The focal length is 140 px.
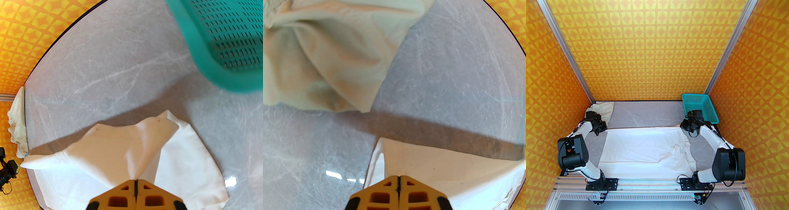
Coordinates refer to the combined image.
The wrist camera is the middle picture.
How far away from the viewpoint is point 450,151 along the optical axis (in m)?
0.183

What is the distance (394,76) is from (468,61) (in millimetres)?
127

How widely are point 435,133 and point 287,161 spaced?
0.193 m

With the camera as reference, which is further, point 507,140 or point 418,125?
point 507,140

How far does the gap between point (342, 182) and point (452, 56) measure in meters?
0.220

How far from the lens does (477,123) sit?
0.200 m

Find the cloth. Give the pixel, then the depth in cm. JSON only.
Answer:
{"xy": [438, 164], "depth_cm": 17.3}

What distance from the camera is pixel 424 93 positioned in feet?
0.543

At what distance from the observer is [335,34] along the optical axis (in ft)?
0.319

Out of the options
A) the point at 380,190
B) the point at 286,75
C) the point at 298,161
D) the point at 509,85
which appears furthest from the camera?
the point at 509,85

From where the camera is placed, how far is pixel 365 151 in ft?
0.482

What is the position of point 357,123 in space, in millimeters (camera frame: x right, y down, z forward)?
(-39, 20, 143)

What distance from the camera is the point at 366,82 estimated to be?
0.412ft

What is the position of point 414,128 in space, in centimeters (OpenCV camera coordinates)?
(2.3, 2.7, 16.4)

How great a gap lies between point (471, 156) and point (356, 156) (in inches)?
7.24

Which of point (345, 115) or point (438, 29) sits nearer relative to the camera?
point (345, 115)

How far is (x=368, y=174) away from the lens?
0.149 meters

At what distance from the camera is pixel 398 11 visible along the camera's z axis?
0.343ft
